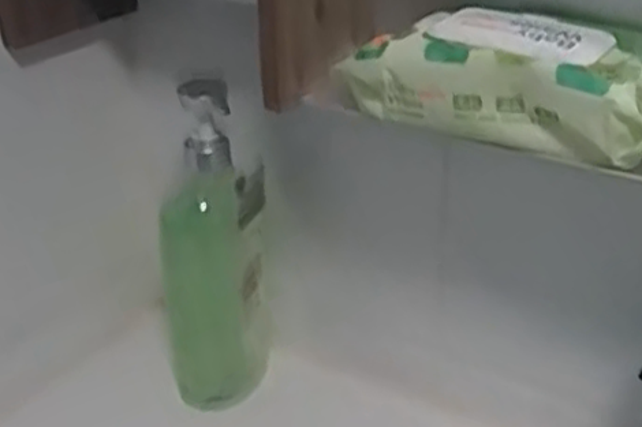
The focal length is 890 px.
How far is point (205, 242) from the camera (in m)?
0.690
